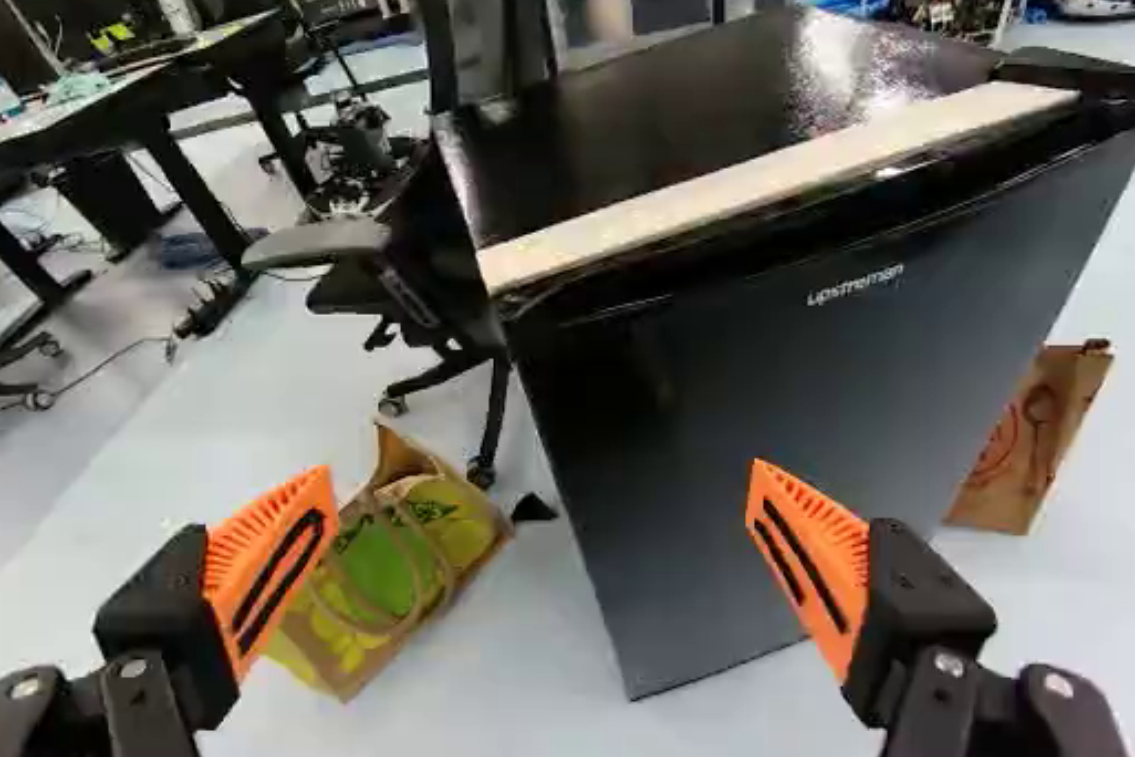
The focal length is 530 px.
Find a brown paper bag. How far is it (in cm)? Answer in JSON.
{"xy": [1005, 490], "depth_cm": 85.3}
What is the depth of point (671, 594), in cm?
59.6
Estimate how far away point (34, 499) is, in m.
1.528
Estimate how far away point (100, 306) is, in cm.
241.1
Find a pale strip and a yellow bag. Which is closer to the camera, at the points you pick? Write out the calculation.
Pale strip: at (664, 213), depth ≈ 34.1 cm
Yellow bag: at (419, 527), depth ≈ 93.5 cm
Depths: 34.1 < 93.5
Closer: pale strip
